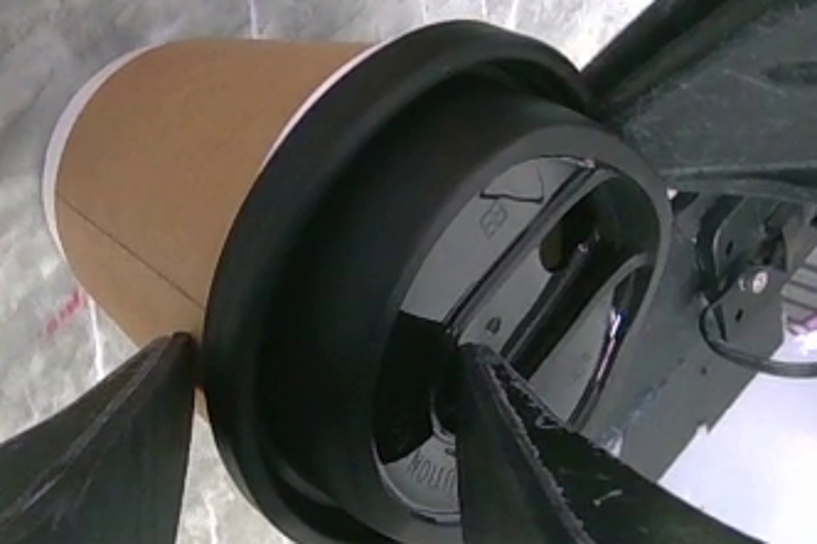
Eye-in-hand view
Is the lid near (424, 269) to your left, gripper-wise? no
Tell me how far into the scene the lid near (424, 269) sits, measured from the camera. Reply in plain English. I'd estimate 12.9 centimeters.
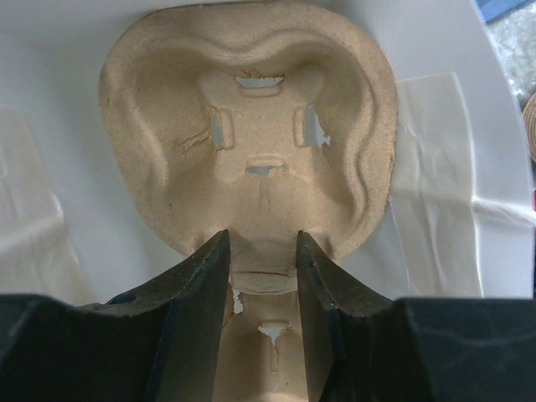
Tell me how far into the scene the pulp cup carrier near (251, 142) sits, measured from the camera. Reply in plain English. I'd estimate 15.7 centimeters.
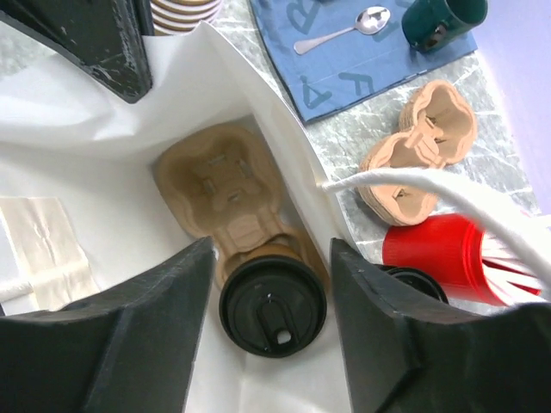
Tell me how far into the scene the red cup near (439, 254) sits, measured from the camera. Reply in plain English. I'd estimate 38.3 centimeters.
